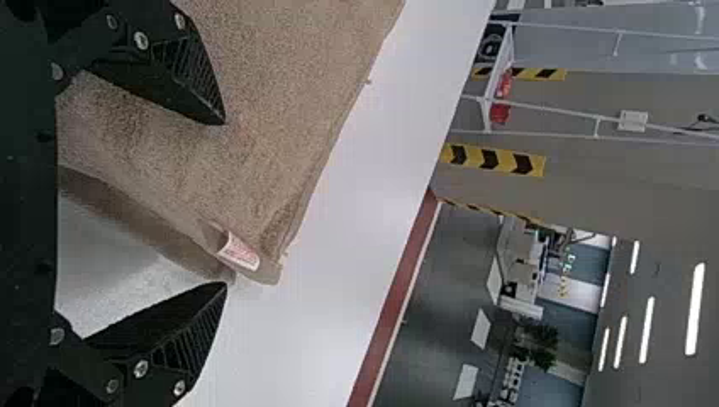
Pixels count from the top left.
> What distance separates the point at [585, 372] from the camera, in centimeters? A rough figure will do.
1210 centimeters
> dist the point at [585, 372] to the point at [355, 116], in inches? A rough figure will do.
591 inches
